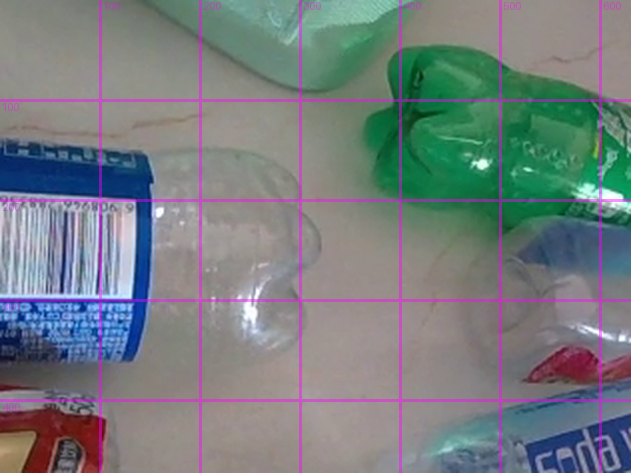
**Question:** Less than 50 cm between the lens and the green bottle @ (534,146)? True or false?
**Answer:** true

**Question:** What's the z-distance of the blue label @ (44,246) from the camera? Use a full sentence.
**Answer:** Looking through the camera, the blue label @ (44,246) is about 18.9 cm away.

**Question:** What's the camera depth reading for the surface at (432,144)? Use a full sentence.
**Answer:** The surface at (432,144) lies at roughly 26.8 cm from the camera.

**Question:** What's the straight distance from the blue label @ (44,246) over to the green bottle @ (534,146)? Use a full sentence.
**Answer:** The vector from the blue label @ (44,246) to the green bottle @ (534,146) has a length of 16.4 cm.

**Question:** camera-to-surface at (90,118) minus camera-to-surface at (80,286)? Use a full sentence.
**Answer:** Depth-wise, the surface at (90,118) exceeds the surface at (80,286) by 7.8 cm.

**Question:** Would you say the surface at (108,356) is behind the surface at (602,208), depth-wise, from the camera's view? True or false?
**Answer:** false

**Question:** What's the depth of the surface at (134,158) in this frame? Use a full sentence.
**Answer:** The surface at (134,158) appears at a camera distance of 21.1 cm.

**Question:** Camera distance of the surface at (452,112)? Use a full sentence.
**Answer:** From the lens, the surface at (452,112) is about 26.7 cm away.

